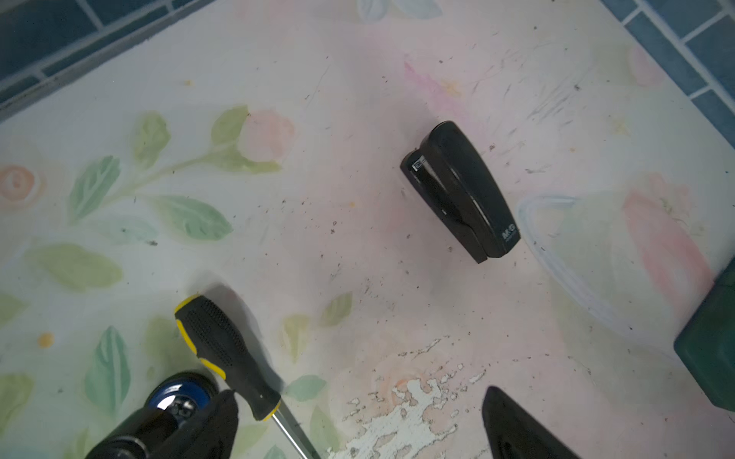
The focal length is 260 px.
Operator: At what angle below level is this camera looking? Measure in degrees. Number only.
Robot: 71
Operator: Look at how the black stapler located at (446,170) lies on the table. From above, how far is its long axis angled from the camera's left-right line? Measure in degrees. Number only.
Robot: 49
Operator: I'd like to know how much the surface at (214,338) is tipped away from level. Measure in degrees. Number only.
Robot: 17
